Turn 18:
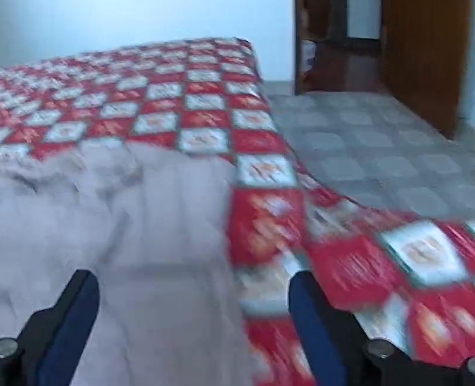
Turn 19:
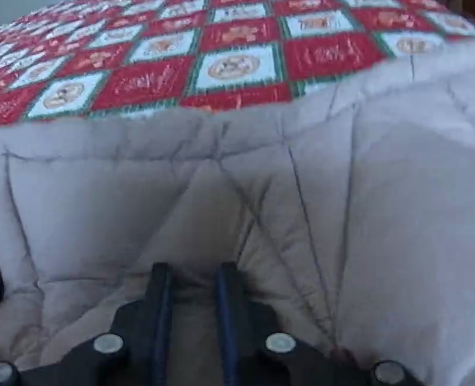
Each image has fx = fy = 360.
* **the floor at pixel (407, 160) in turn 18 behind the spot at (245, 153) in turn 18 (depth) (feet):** 3.7
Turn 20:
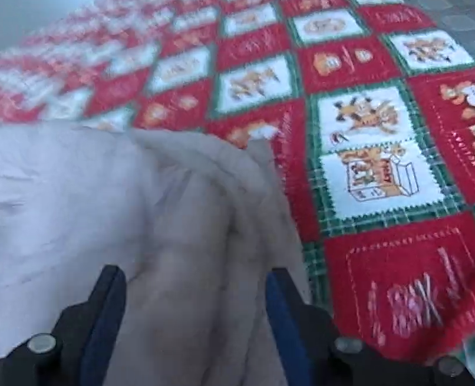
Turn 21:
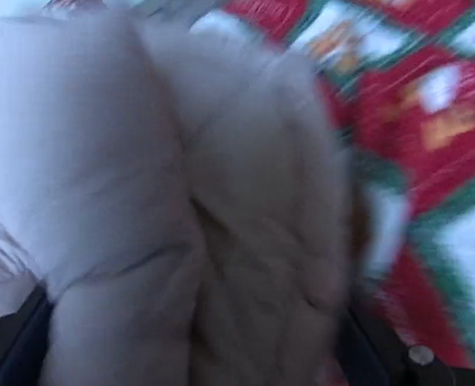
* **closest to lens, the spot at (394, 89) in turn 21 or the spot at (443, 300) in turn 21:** spot at (443, 300) in turn 21
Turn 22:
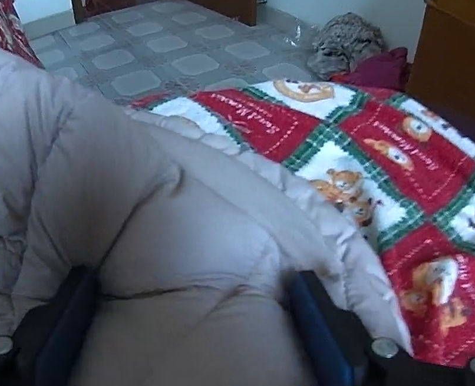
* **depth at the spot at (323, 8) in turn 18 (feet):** 11.4
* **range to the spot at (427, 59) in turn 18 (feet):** 6.4
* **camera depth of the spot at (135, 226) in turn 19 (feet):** 0.4
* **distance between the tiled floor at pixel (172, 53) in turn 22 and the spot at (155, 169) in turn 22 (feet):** 5.6
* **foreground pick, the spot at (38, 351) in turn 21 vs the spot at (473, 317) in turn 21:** spot at (38, 351) in turn 21
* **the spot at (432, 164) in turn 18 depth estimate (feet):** 5.5
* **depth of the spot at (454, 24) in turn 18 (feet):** 5.2
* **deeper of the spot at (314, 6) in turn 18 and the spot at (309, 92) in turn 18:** spot at (314, 6) in turn 18
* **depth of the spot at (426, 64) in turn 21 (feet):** 0.5
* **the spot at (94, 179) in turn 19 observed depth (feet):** 0.4
